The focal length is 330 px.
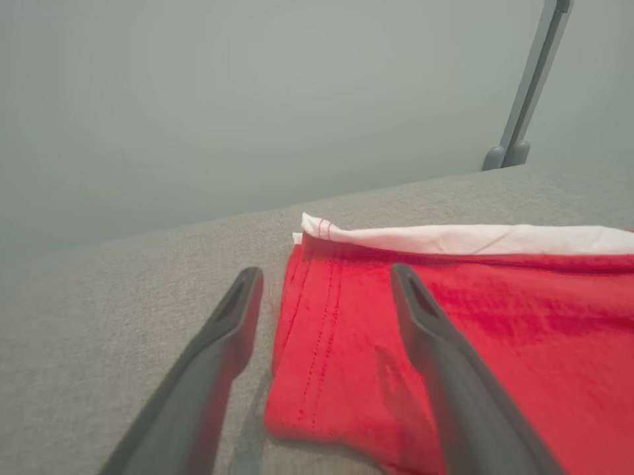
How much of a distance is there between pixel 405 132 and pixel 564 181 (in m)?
0.287

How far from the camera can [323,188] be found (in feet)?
1.832

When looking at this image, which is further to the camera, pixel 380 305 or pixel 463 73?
pixel 463 73

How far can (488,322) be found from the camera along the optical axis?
0.149m

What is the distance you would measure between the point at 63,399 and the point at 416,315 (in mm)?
162

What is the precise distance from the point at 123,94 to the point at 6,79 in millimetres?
109

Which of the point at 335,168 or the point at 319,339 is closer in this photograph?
the point at 319,339

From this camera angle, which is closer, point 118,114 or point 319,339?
point 319,339

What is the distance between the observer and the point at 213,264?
214mm

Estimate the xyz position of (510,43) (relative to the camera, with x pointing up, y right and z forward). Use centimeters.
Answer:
(31.7, 31.3, 49.9)

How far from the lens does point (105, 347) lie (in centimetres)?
16.8

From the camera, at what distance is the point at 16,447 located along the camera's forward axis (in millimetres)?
131

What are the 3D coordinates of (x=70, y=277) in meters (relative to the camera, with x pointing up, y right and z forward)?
(-0.026, -0.160, 0.214)

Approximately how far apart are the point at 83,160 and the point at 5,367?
1.080 ft

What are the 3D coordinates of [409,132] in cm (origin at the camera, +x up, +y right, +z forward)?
(17.8, 15.5, 54.3)

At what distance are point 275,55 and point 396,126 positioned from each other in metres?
0.225

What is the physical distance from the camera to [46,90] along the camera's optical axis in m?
0.350

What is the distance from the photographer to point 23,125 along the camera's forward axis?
364 millimetres

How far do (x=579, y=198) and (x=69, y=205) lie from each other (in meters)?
0.587

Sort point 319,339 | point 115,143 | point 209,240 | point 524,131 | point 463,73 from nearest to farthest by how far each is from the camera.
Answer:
point 319,339 → point 209,240 → point 115,143 → point 463,73 → point 524,131

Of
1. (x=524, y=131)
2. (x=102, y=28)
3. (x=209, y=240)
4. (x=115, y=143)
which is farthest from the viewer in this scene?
(x=524, y=131)

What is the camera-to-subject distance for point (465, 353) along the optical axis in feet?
0.228

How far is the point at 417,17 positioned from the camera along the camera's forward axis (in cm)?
43.0
